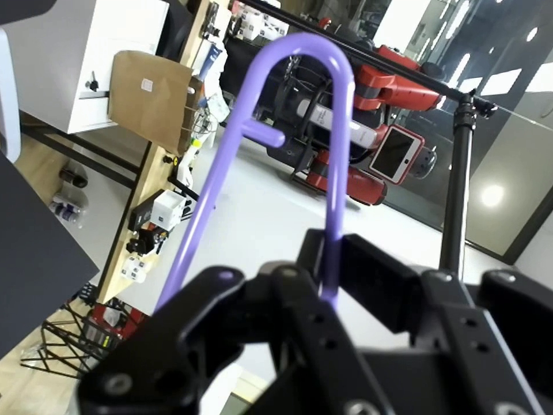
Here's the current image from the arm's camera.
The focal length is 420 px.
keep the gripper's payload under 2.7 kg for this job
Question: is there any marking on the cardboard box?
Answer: yes, there's a small pale label on its plain brown side.

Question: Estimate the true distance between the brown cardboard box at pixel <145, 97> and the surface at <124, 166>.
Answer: 0.73 metres

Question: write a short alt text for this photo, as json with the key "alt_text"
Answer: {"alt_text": "wrist camera view of a black gripper with a purple plastic hanger, with a white table and red and black equipment behind"}

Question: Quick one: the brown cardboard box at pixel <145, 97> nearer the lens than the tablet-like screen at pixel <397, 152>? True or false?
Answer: true

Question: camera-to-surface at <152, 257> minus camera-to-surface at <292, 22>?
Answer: 1.28 metres

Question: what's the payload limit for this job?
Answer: 2.7 kg

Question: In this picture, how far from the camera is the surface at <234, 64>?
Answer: 1.85 metres

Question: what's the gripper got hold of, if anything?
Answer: it looks to be holding a purple plastic hanger.

